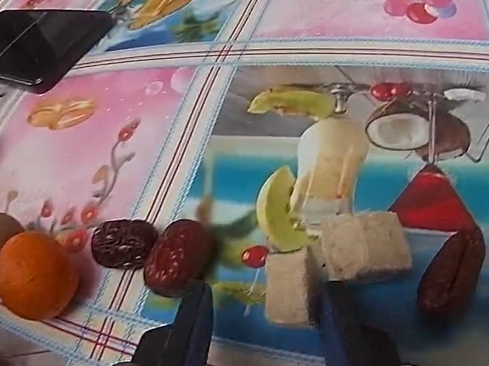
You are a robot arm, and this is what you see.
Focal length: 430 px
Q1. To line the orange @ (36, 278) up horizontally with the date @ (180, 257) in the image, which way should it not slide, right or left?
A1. left

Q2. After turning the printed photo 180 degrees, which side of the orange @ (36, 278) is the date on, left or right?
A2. left

